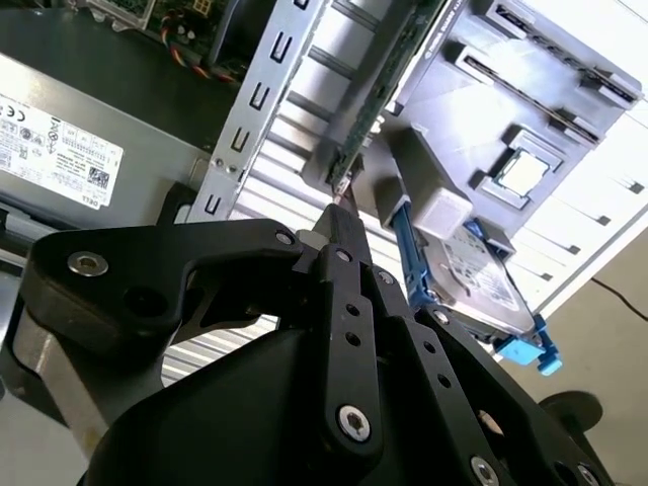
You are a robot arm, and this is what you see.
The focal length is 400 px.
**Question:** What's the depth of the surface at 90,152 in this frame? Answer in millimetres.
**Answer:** 204 mm.

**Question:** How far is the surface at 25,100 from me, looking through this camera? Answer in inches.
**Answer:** Maybe 7.5 in.

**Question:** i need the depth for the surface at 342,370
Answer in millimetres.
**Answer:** Estimated at 72 mm.

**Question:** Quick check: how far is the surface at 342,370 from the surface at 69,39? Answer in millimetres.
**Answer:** It's about 257 mm.

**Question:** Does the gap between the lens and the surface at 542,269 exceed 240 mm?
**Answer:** Yep.

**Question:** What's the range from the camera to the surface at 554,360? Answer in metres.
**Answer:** It's about 0.270 m away.

